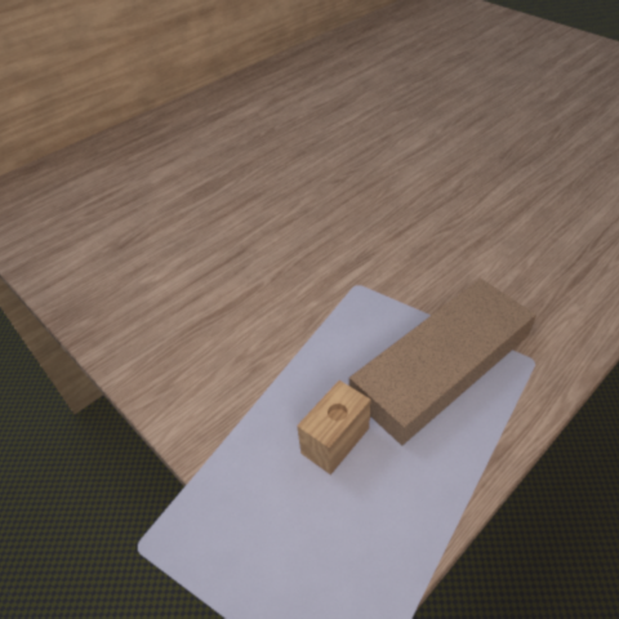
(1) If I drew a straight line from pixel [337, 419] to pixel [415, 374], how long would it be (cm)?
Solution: 11.9 cm
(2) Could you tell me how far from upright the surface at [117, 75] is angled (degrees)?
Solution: 0 deg
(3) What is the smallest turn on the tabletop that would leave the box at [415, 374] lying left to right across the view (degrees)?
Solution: 40 deg
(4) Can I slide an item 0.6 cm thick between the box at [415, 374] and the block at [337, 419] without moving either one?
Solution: yes
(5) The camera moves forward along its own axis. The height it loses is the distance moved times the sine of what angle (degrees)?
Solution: 48 deg
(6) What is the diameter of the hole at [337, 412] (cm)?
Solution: 2.3 cm
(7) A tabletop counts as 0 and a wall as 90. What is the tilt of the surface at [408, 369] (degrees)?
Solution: 0 deg
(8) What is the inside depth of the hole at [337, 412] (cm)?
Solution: 1.2 cm
